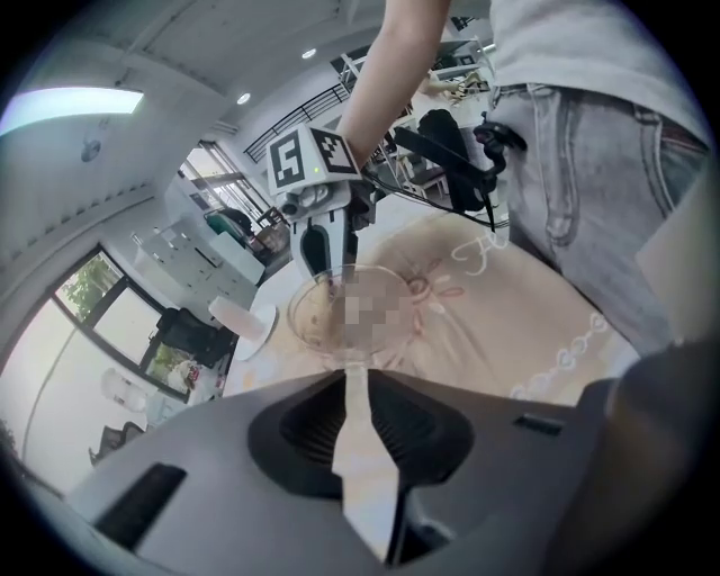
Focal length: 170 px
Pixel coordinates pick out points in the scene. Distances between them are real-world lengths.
**Question:** Please give distance of the point at [422, 309] from the point at [303, 393].
**Answer:** 158 millimetres

**Question:** Has the point at [245, 339] got more than 210 millimetres of space between it and the camera?
**Answer:** yes

**Question:** How far away does the point at [335, 430] sit from the point where this was shot?
**Answer:** 90 millimetres

**Question:** The point at [227, 201] is less than 1000 millimetres from camera, true?
**Answer:** no

**Question:** Seen from the camera, which is farther off, the point at [422, 309] or the point at [324, 440]?
**Answer:** the point at [422, 309]

**Question:** Not the pixel distance, the real one: how far is the point at [377, 379] from the point at [245, 339]?
**Answer:** 410 millimetres

**Question:** Distance from the point at [324, 440] to the point at [335, 430]?
**Answer:** 15 millimetres

